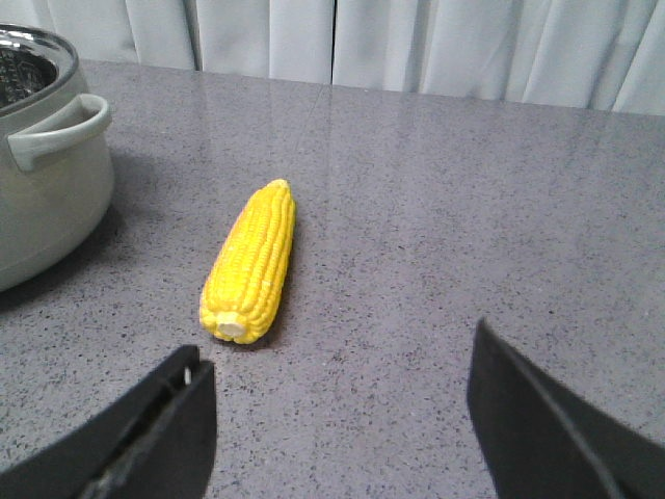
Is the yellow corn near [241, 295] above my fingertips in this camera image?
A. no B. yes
B
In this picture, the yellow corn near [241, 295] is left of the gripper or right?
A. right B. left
B
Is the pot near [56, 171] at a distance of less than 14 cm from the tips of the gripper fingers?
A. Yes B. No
B
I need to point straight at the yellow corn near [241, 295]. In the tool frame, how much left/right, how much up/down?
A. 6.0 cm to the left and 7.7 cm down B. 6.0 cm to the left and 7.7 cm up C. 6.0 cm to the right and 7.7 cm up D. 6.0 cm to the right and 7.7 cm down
A
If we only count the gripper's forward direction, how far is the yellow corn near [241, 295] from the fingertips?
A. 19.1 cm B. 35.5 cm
A
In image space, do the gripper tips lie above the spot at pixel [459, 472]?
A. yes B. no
A
